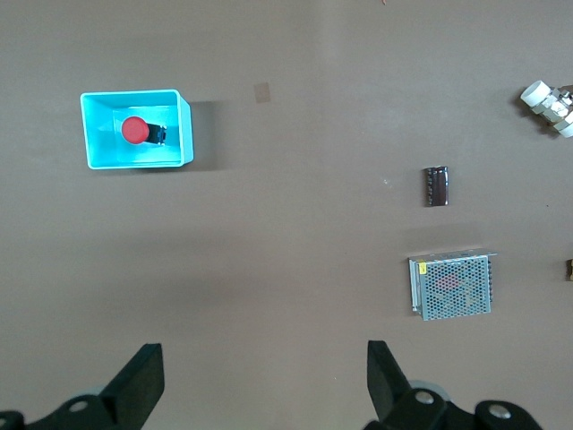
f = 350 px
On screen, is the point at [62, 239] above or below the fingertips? Above
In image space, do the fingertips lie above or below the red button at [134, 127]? Below
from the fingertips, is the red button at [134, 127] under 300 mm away No
